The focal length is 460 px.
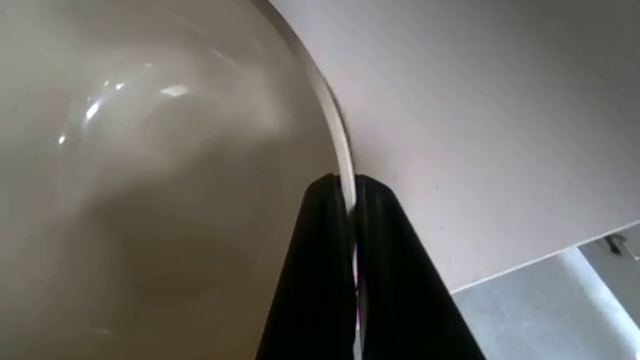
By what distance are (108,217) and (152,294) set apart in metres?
0.04

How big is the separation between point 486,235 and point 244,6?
0.13 m

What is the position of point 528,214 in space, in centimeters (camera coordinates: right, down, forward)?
(8.3, 1.4, 18.4)

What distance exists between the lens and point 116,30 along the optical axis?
0.535ft

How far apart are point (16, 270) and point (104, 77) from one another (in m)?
0.08

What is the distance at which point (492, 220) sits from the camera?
0.19m

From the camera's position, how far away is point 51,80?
0.542 feet

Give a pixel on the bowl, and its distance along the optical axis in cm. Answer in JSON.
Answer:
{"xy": [105, 190], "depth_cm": 18.2}

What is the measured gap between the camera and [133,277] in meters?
0.18

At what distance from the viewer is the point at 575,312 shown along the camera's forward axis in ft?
1.79

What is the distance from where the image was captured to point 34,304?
158mm

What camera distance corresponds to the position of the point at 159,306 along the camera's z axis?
0.574 feet

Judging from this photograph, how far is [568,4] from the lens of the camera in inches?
7.50

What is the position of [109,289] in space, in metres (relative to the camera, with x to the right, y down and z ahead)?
(-0.080, 0.042, 0.173)

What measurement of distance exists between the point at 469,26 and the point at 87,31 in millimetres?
149
